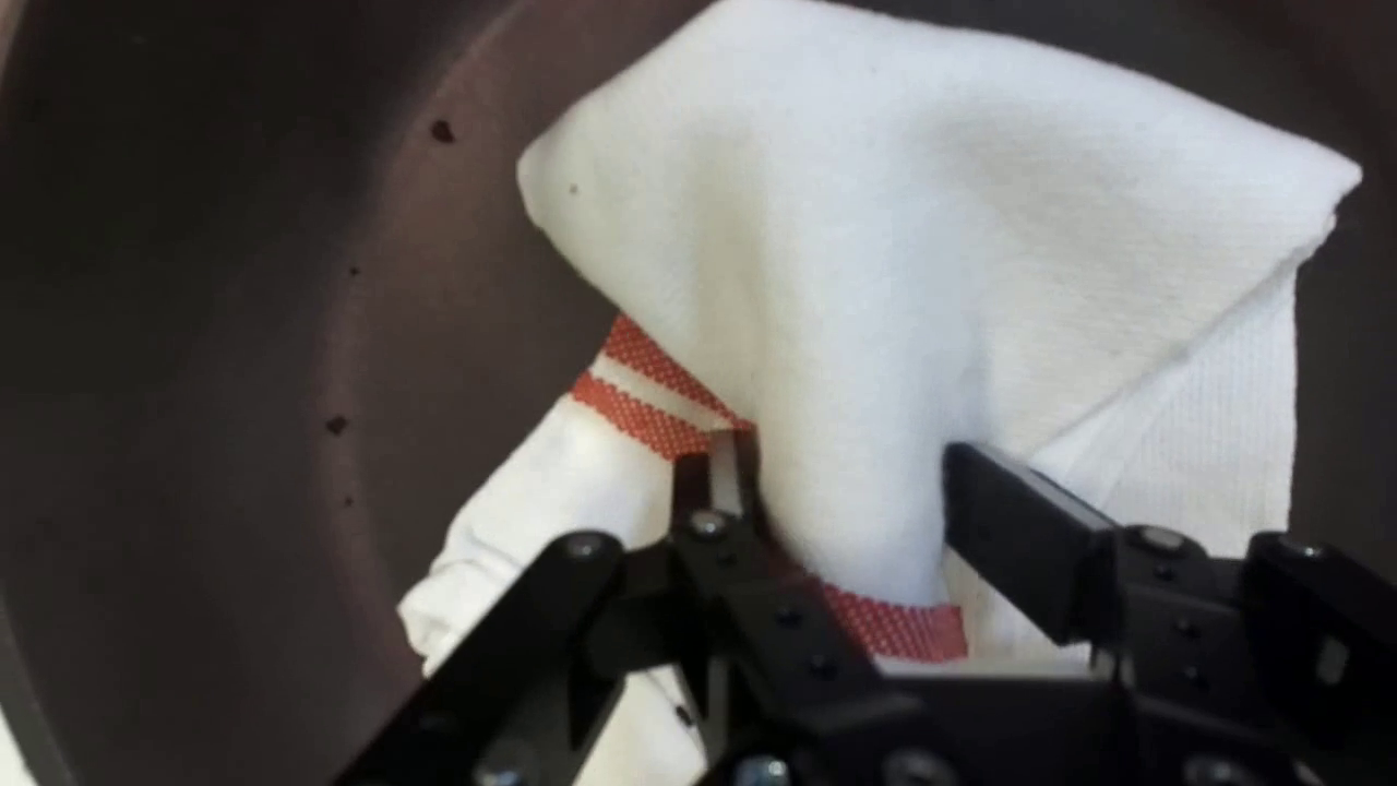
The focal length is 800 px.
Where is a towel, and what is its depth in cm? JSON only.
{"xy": [872, 218], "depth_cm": 13.2}
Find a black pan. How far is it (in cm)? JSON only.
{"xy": [469, 273], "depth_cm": 16.9}
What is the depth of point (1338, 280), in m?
0.155
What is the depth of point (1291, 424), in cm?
14.8
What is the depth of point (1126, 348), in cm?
14.2
